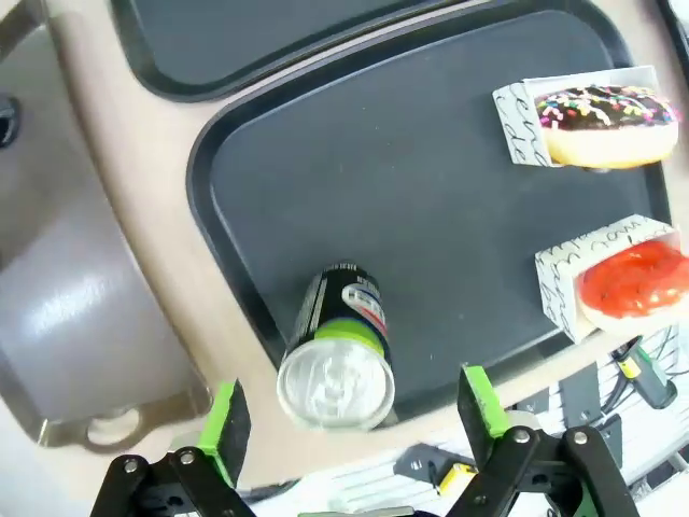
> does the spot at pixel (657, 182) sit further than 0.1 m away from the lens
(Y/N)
Y
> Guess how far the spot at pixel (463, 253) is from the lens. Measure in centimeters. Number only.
26.9
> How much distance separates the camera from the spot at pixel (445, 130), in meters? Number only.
0.241
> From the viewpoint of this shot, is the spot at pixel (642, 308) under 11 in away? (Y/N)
Y
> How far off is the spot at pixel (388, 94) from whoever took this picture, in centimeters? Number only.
23.3
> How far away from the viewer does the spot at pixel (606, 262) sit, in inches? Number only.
8.8
